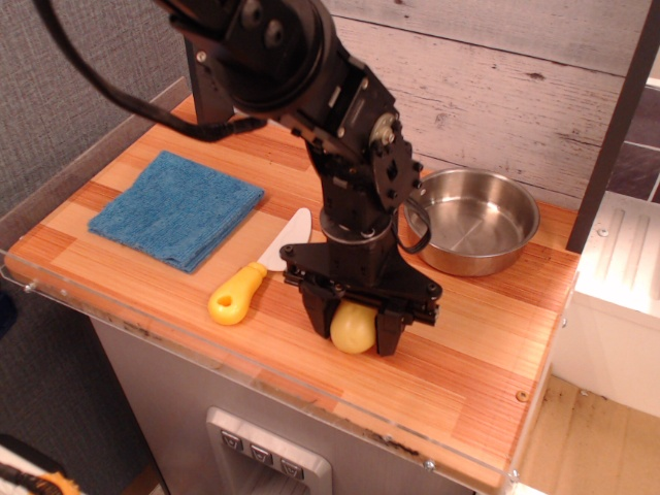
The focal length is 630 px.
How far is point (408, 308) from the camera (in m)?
0.38
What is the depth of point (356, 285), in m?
0.37
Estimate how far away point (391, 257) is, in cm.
38.4
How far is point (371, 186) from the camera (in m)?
0.32
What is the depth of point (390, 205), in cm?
32.4
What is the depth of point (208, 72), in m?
0.26
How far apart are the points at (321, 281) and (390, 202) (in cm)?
9.4
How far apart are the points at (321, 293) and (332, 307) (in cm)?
3.5
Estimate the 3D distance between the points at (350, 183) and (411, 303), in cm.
10.3
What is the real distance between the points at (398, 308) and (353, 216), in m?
0.08
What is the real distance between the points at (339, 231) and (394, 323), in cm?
7.4
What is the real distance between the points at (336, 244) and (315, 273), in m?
0.06
